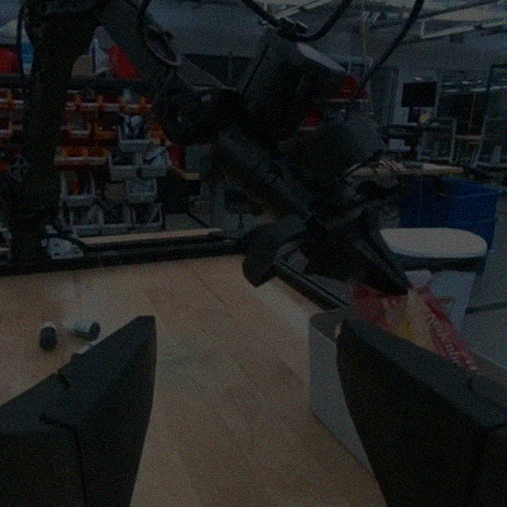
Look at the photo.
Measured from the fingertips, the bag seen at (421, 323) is 27 centimetres away.
